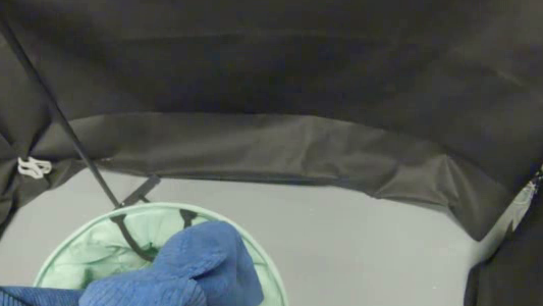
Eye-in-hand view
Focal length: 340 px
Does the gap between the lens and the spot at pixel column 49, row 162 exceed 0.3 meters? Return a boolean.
true
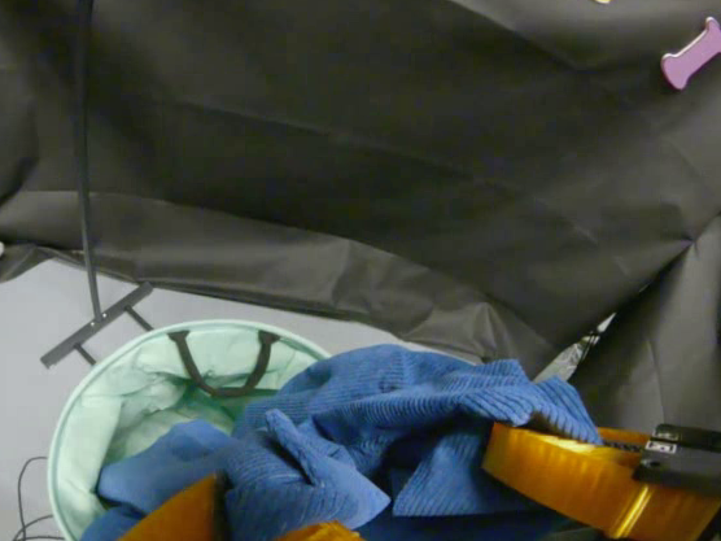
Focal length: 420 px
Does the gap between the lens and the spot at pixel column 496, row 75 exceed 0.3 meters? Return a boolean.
true
